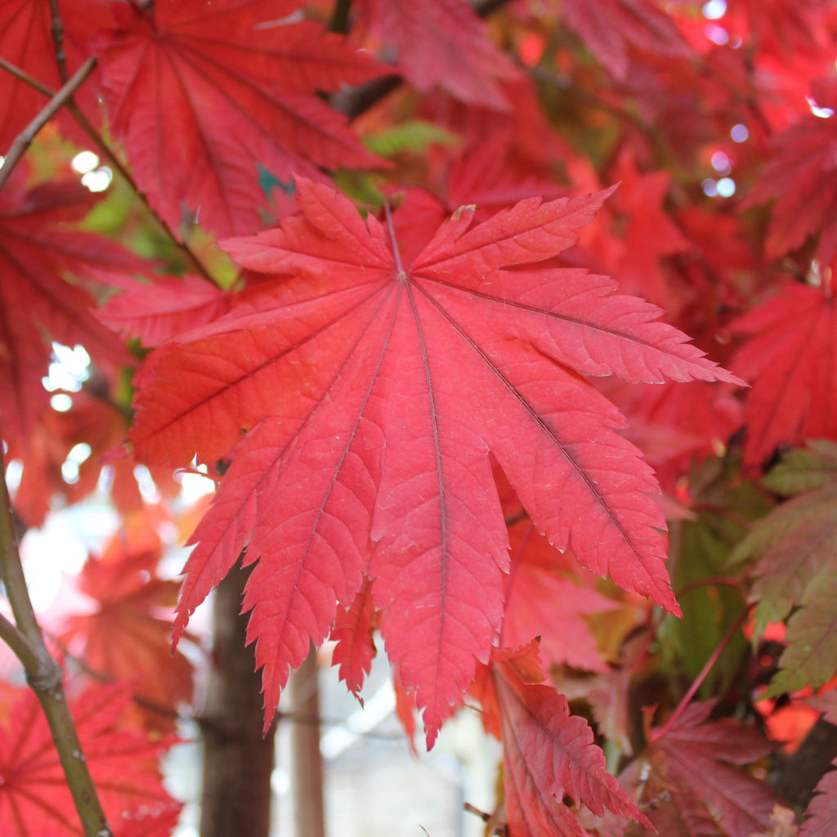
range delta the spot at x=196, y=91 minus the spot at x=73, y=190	-37 millimetres
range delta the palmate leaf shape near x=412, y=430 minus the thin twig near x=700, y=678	-28 millimetres
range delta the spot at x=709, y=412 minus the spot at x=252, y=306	91 millimetres
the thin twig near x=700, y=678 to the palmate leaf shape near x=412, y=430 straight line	81 millimetres
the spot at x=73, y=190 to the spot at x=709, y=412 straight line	171 millimetres
